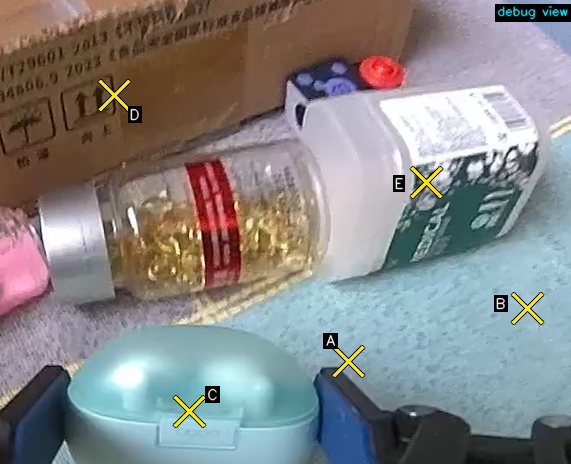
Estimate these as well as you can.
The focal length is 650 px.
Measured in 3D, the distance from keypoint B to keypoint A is 0.078 metres.
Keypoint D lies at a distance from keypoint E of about 0.111 metres.
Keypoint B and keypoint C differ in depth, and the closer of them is keypoint C.
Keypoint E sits 0.200 metres from the camera.
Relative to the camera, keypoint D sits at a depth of 0.220 metres.
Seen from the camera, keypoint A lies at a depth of 0.219 metres.
